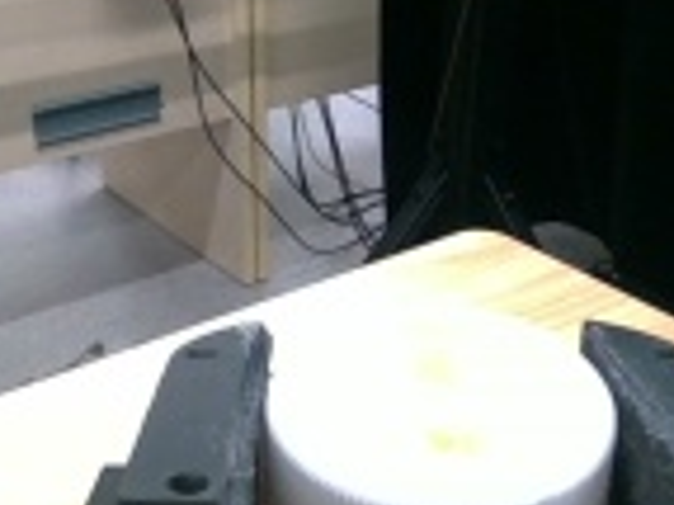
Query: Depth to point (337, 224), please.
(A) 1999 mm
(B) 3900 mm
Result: A
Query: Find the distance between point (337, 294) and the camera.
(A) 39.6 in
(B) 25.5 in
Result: B
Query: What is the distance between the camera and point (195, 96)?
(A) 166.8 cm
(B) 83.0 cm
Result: A
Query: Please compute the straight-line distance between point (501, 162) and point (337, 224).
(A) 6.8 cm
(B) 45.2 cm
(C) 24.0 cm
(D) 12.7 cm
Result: B
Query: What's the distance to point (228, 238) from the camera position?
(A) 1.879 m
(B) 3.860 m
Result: A
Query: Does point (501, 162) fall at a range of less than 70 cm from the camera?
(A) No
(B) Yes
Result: A
